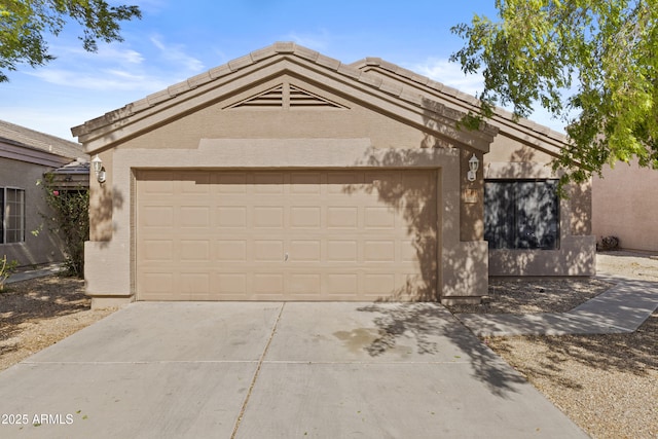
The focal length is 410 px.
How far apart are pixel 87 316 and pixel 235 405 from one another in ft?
16.1

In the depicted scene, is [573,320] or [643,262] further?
[643,262]

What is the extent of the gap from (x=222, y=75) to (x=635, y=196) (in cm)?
2046

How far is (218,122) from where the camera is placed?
8008mm

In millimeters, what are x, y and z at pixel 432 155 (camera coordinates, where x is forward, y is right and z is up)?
(7934, 1999, 1234)

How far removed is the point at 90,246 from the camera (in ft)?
25.8

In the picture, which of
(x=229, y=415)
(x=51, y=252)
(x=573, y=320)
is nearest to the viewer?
(x=229, y=415)

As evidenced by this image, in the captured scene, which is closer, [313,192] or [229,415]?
[229,415]

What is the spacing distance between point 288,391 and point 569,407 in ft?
9.22

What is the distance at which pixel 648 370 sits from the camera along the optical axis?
500 centimetres

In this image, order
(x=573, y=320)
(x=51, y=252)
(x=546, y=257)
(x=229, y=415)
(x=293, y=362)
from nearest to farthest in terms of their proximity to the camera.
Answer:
(x=229, y=415) → (x=293, y=362) → (x=573, y=320) → (x=546, y=257) → (x=51, y=252)

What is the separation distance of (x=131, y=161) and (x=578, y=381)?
8.01 meters

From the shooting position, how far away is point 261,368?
16.1 ft

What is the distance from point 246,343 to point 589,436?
13.4 ft

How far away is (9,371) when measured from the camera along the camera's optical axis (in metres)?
4.84

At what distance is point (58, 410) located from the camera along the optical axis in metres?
3.92

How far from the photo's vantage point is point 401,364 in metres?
5.05

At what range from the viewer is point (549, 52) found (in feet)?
19.3

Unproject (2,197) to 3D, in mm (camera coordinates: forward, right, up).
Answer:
(12664, -10083, 667)

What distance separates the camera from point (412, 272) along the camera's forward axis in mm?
8242

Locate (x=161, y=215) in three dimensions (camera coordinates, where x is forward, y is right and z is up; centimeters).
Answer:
(825, -336, 8)

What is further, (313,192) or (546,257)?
(546,257)

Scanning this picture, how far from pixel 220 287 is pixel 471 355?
4973mm
